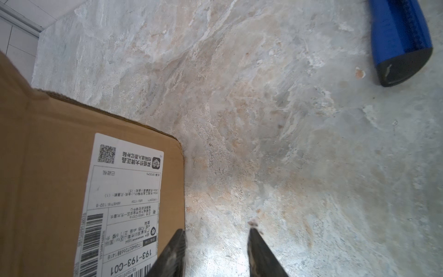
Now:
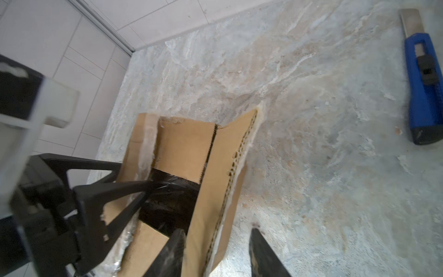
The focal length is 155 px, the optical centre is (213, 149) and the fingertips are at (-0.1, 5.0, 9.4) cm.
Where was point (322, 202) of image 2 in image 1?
[278, 187]
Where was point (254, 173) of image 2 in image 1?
[195, 165]
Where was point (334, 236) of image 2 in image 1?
[296, 229]
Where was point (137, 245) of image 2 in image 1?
out of view
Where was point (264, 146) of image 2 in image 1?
[203, 126]
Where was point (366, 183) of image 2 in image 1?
[327, 151]
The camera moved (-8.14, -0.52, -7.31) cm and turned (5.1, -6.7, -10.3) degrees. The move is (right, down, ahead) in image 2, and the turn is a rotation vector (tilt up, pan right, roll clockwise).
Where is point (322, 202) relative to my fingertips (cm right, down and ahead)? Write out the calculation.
In image 1: (278, 187)
Lens distortion: small
Corrected for the turn = (278, 187) rotated by (-5.1, 6.7, 10.3) degrees = (293, 218)
Disparity in x = 293 - 322 = -29 px
Pixels from centre = 293 - 213 = 80 px
Depth = (focal length × move right - pixels from centre × move ahead) / disparity = (155 × (-8.14) - 80 × (-7.31)) / (-29) = (-1261.7 - (-584.8)) / (-29) = -676.9 / (-29) = 23.3 cm
Right of the camera ≈ 16.4 cm
Down from the camera ≈ 7.4 cm
From the fingertips = (right, down, depth) - fingertips = (16.4, 7.4, 23.3) - (-0.1, 5.0, 9.4) = (16.5, 2.4, 13.9) cm
Between the fingers? no
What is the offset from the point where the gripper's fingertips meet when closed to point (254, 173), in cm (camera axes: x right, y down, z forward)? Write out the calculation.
In image 1: (195, 165)
Lens distortion: small
Corrected for the turn = (195, 165) rotated by (-5.1, 6.7, 10.3) degrees = (209, 177)
Disparity in x = 209 - 254 = -45 px
Pixels from centre = 209 - 213 = -4 px
Depth = (focal length × move right - pixels from centre × move ahead) / disparity = (155 × (-8.14) - (-4) × (-7.31)) / (-45) = (-1261.7 - 29.24) / (-45) = -1290.94 / (-45) = 28.7 cm
Right of the camera ≈ 7.6 cm
Down from the camera ≈ 4.2 cm
From the fingertips = (right, down, depth) - fingertips = (7.6, 4.2, 28.7) - (-0.1, 5.0, 9.4) = (7.7, -0.8, 19.3) cm
Between the fingers? no
